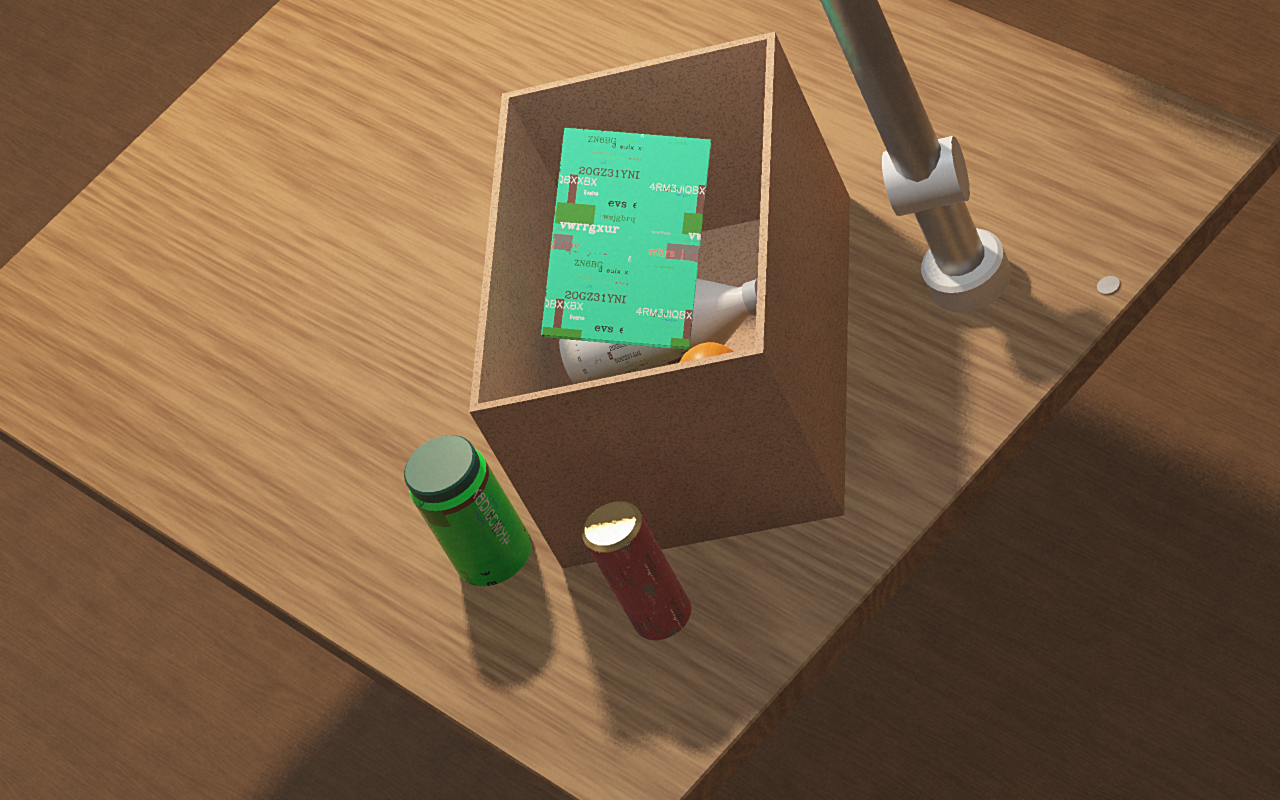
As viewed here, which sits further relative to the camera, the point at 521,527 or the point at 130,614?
the point at 130,614

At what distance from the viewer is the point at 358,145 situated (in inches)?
149.85

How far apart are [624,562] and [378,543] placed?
353mm

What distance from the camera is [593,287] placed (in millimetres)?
3300

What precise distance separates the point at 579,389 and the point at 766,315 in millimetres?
167

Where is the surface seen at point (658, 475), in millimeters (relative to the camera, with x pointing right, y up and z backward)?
(16, -64, -3238)

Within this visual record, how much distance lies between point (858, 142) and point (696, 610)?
1.777 feet

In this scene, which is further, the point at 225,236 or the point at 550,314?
the point at 225,236

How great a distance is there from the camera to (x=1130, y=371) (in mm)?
4294

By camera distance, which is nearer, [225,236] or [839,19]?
[839,19]

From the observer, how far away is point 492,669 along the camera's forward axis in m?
3.293

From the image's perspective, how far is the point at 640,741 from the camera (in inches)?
125.34

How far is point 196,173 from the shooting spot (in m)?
3.866

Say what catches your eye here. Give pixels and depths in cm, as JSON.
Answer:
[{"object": "jar", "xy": [467, 510], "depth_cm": 327.8}, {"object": "can", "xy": [637, 570], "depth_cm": 317.6}]

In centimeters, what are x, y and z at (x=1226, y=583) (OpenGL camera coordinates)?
(62.6, -19.6, -405.4)

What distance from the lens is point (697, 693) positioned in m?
3.196

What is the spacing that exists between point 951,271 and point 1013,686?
839 millimetres

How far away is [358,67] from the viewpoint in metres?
3.885
